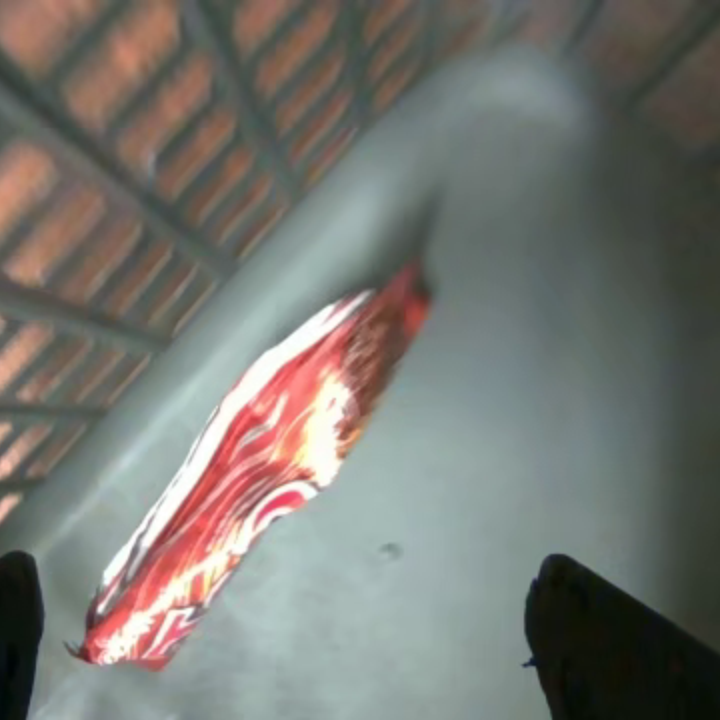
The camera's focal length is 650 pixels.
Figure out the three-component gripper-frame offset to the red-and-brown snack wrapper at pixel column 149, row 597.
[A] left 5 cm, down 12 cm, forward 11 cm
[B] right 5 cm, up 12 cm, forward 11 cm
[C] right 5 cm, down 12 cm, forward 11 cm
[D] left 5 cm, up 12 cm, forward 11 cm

A

